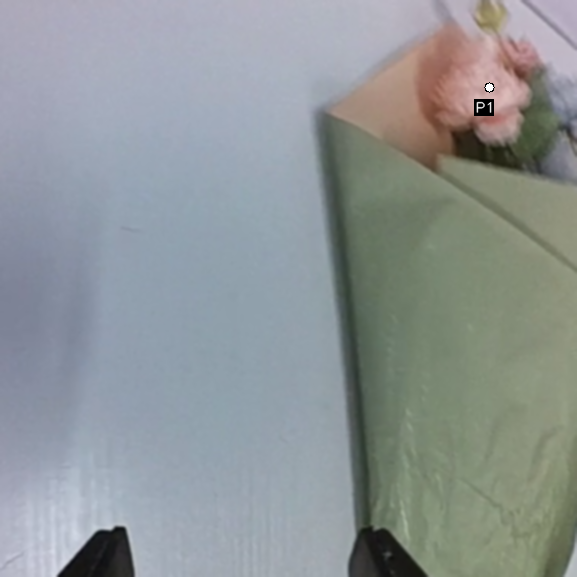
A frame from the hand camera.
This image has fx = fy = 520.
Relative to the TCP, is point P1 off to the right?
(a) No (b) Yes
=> (b)
